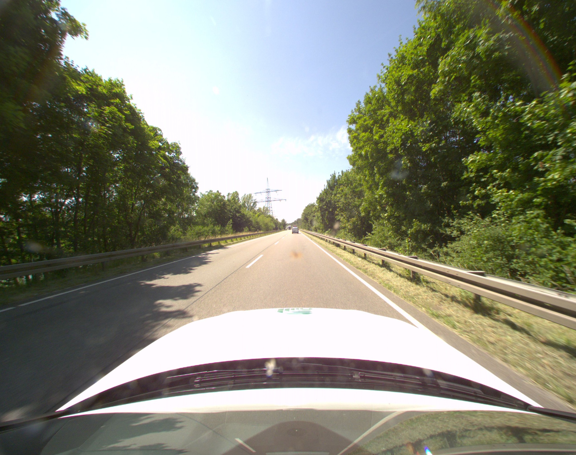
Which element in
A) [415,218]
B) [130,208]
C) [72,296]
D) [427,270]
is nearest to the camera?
[427,270]

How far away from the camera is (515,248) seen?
5.97m

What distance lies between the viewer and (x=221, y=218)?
4607 centimetres

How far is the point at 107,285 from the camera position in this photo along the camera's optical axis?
6012 mm

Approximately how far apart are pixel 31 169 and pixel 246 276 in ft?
24.3

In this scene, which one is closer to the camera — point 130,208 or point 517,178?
point 517,178

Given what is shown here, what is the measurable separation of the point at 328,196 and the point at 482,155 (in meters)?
32.2

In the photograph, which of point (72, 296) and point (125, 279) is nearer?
point (72, 296)

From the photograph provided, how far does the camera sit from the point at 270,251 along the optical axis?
14.2 m

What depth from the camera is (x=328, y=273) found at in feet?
23.0

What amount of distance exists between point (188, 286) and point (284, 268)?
3379 millimetres

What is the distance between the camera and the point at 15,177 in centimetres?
673

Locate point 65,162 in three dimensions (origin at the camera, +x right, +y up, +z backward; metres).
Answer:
(-7.79, 2.14, -7.40)

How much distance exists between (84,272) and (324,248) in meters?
12.6

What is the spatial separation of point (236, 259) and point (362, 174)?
1115 centimetres

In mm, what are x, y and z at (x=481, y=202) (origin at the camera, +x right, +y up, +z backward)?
(7476, 919, -8531)

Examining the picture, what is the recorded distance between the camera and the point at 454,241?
8692 mm

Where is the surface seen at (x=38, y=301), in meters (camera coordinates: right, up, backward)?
(-5.57, -1.63, -4.73)

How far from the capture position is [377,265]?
7.76m

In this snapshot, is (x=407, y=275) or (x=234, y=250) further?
(x=234, y=250)

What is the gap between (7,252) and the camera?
748cm

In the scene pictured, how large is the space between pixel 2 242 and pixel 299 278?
10.2 metres

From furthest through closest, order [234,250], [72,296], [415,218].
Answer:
[234,250] → [415,218] → [72,296]
